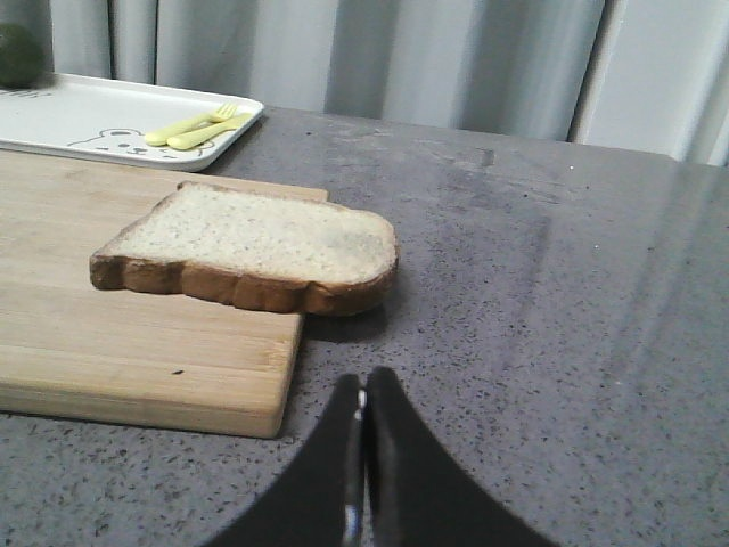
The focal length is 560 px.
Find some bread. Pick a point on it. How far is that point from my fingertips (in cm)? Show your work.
Where the fingertips would meet: at (375, 414), depth ≈ 11.7 cm
Bread: at (244, 250), depth ≈ 27.9 cm
Ahead = object depth - fingertip depth = 27.9 - 11.7 = 16.2 cm
Right of the fingertips ≈ -6.1 cm
Down from the fingertips ≈ -3.7 cm
Distance = √(ahead² + right² + down²) = √(16.2² + (-6.1)² + (-3.7)²) = 17.7 cm
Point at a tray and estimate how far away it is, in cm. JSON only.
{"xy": [74, 116], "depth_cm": 56.1}
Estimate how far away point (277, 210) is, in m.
0.33
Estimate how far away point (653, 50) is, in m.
0.67
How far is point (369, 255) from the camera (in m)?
0.29
